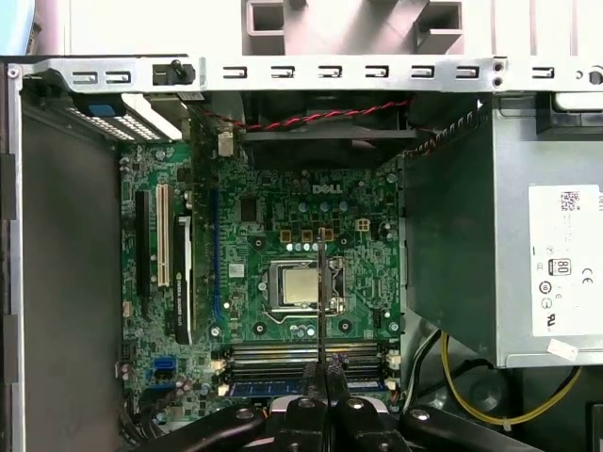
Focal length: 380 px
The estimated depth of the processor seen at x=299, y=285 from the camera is 12.8 inches.
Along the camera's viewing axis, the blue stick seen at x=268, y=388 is 12.5 inches out.
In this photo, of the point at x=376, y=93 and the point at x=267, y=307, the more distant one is the point at x=267, y=307.
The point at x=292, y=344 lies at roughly 13.0 inches from the camera.
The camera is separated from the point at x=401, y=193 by 13.5 inches.
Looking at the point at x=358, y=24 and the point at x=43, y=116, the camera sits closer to the point at x=43, y=116.
